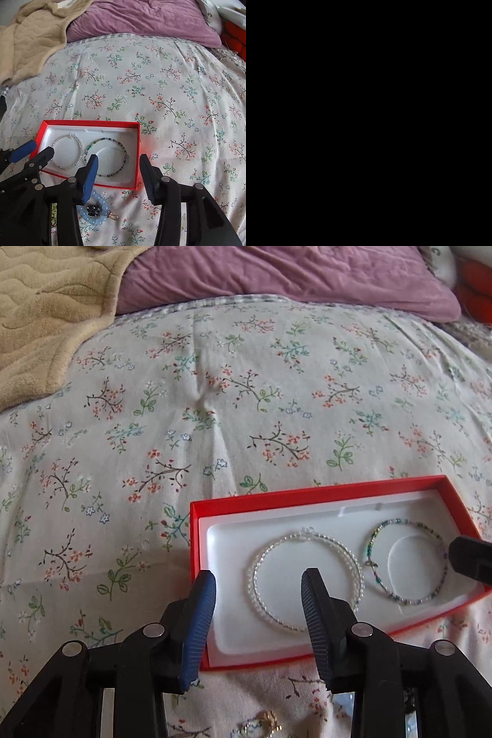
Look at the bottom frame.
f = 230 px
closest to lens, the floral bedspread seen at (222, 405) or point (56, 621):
point (56, 621)
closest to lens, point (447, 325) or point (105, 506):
point (105, 506)
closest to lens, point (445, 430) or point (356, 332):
point (445, 430)
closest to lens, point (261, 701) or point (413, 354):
point (261, 701)
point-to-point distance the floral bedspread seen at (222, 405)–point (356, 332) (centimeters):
23.6
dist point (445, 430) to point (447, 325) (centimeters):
47.9
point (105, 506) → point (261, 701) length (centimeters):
19.1
